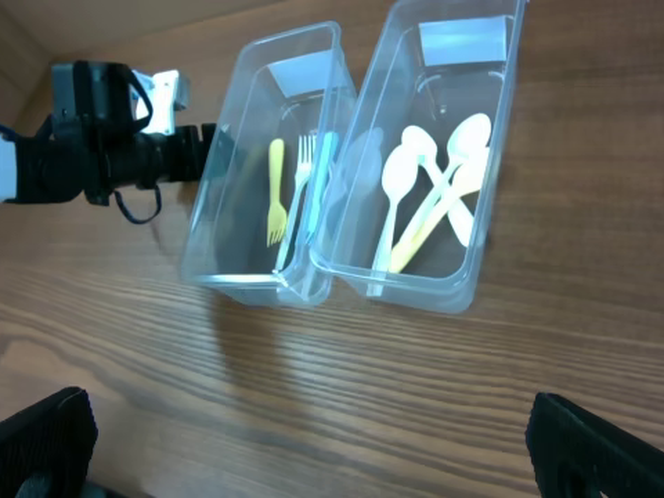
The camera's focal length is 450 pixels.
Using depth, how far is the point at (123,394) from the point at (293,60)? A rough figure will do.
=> 45 centimeters.
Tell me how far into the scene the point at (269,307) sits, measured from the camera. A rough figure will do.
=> 49 centimeters.
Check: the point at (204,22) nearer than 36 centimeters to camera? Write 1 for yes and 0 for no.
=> 0
